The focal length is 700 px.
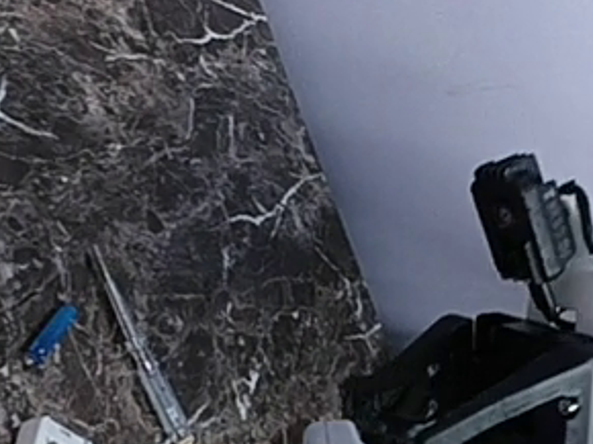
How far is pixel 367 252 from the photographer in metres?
0.800

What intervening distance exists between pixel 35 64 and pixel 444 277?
1.678ft

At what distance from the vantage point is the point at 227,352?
487 mm

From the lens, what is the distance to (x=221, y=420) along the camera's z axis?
454 millimetres

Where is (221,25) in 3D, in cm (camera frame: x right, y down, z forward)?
(-7.0, -17.9, 62.5)

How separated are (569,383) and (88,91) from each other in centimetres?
34.2

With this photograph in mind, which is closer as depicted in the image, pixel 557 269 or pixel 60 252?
pixel 557 269

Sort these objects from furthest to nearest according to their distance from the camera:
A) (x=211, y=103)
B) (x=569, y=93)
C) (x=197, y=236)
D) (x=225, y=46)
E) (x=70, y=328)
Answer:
1. (x=569, y=93)
2. (x=225, y=46)
3. (x=211, y=103)
4. (x=197, y=236)
5. (x=70, y=328)

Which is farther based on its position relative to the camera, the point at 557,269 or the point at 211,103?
the point at 211,103

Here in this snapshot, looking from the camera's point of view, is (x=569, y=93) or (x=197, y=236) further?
(x=569, y=93)

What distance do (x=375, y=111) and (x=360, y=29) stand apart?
93mm

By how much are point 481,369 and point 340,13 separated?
54.1cm

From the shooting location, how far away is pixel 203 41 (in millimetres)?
591

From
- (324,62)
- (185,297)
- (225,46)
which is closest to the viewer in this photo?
(185,297)

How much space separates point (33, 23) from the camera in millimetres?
414

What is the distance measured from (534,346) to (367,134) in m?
0.513

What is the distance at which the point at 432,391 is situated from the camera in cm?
31.0

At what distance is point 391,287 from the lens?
2.614 ft

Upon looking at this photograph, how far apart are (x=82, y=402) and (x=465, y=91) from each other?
1.713 feet

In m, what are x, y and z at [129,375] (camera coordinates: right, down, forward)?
(-0.099, 0.087, 0.396)

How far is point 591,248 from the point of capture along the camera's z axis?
0.282 m

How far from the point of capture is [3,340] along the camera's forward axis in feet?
1.077

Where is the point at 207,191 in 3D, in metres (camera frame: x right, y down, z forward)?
(-0.067, -0.024, 0.527)
